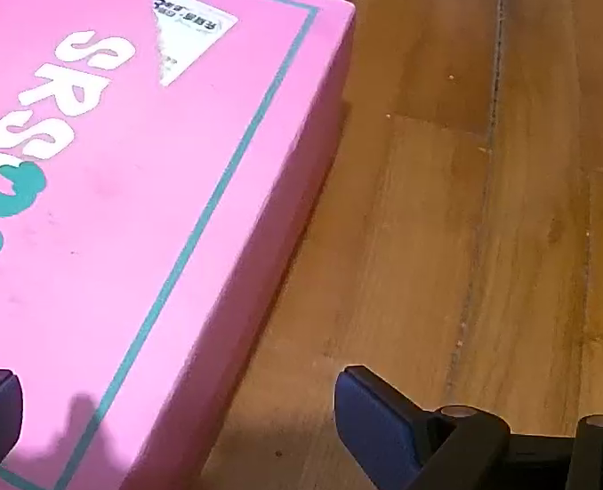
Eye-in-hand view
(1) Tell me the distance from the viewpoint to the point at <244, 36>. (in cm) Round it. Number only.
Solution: 30
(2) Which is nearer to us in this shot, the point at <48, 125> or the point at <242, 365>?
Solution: point at <48, 125>
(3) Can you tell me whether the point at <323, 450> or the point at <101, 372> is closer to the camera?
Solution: point at <101, 372>
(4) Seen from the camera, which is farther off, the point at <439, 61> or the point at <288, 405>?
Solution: point at <439, 61>
